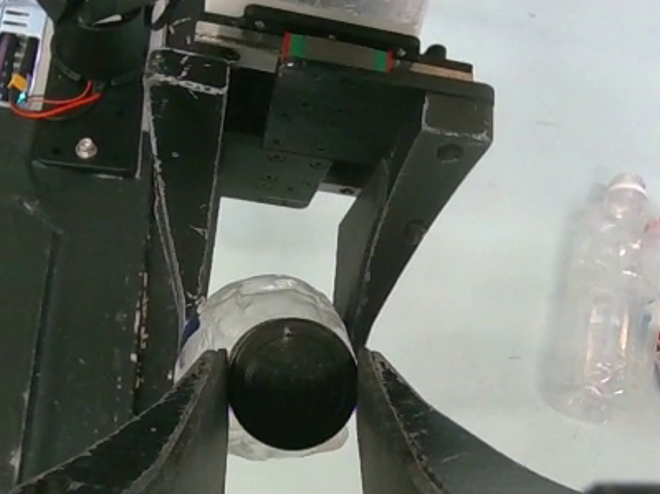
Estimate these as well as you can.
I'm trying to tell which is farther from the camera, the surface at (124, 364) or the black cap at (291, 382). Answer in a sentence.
The surface at (124, 364) lies farther out.
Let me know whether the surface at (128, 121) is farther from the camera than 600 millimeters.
No
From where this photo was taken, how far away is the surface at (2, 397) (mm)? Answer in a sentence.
It's about 361 millimeters away.
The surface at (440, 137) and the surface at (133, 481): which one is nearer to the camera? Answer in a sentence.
It looks like the surface at (133, 481) is nearer.
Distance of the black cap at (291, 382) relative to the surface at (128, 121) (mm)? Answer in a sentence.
The distance is about 380 millimeters.
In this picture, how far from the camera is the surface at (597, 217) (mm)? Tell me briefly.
Maybe 559 millimeters.
